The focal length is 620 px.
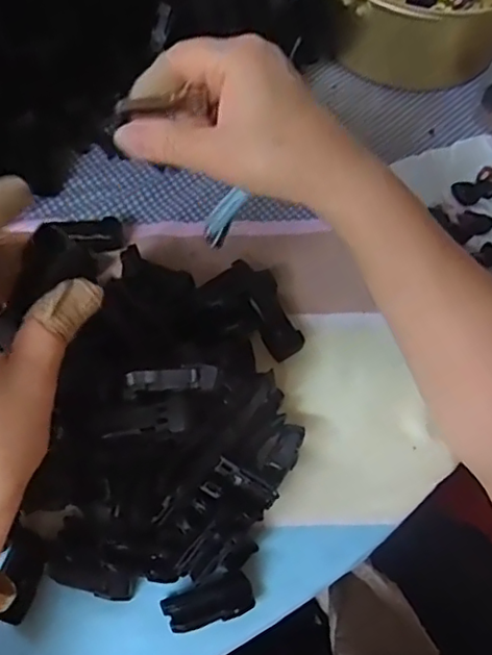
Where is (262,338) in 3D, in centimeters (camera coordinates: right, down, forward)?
(1.0, 0.9, 40.2)

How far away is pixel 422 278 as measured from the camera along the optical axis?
0.327 metres

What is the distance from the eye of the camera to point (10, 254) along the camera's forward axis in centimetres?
25.5

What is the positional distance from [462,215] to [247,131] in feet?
0.737

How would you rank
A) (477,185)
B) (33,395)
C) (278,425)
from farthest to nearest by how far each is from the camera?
(477,185) → (278,425) → (33,395)

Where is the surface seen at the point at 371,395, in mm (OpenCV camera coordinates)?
(77, 43, 388)

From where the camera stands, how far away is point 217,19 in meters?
0.494

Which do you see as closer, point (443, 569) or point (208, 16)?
point (208, 16)

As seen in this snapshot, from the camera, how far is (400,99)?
550mm

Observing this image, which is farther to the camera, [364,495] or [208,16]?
[208,16]

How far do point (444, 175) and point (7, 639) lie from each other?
0.437 metres

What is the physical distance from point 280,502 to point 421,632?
231mm

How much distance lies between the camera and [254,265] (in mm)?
441

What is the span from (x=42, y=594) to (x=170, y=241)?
24.8cm

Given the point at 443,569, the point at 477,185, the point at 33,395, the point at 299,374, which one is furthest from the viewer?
the point at 443,569

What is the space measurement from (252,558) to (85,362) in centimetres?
13.9

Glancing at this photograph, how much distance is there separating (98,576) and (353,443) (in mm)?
170

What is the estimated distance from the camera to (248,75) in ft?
1.018

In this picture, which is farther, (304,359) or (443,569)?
(443,569)

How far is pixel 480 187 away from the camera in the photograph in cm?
49.3

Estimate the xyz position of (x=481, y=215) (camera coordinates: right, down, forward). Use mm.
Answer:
(168, -78, 474)

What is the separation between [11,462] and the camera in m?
0.226

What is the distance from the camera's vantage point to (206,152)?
12.69 inches
